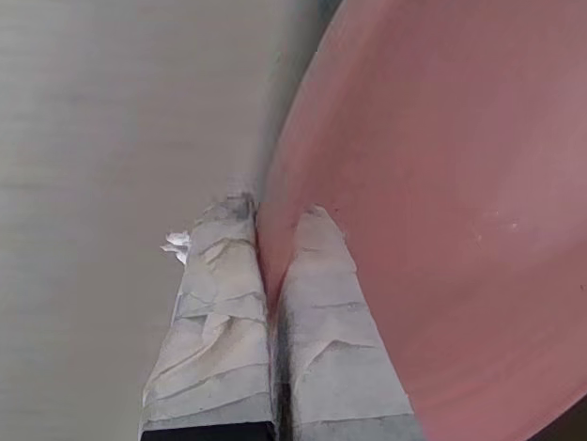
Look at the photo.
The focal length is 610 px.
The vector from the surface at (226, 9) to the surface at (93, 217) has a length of 93mm.
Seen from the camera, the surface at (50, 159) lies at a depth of 208mm.
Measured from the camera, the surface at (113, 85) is 213mm away.
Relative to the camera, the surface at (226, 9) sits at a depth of 230mm.
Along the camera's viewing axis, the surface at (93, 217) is 229mm out.
